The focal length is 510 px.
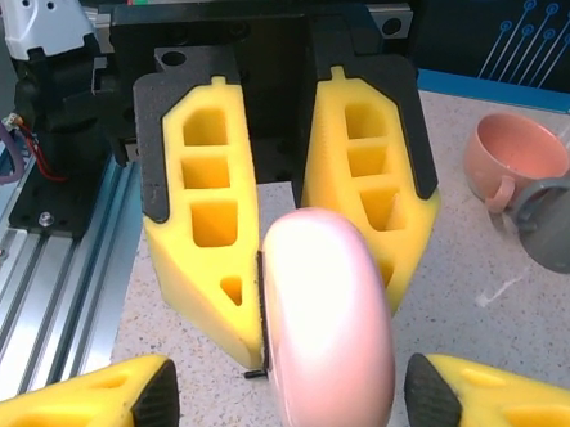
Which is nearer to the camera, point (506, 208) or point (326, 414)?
point (326, 414)

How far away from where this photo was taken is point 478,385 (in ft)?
0.256

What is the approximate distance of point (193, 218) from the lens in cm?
11.3

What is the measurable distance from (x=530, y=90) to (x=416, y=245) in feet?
2.830

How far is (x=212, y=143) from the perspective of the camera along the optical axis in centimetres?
12.5

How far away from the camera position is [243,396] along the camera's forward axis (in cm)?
42.1

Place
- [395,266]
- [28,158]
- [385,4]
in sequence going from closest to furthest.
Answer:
[395,266] < [385,4] < [28,158]

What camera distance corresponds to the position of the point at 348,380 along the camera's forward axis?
0.088 metres

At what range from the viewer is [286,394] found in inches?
3.71

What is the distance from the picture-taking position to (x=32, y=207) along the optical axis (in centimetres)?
48.9

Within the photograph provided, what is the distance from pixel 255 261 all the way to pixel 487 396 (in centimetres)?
5.3

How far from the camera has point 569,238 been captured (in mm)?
534

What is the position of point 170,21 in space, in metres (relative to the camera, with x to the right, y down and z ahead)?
(-0.030, -0.051, 0.131)

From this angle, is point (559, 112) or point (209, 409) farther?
point (559, 112)

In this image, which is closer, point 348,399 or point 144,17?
point 348,399

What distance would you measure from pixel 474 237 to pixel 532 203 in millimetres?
74

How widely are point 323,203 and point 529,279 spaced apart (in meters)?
0.507

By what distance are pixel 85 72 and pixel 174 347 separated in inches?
9.83

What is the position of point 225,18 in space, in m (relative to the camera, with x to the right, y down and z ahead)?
(-0.016, -0.052, 0.133)

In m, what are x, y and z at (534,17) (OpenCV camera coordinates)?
(0.385, -0.302, 0.758)

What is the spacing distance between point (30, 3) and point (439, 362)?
42.6cm

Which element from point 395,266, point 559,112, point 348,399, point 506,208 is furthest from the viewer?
point 559,112

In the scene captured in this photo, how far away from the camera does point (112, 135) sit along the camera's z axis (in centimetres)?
16.2
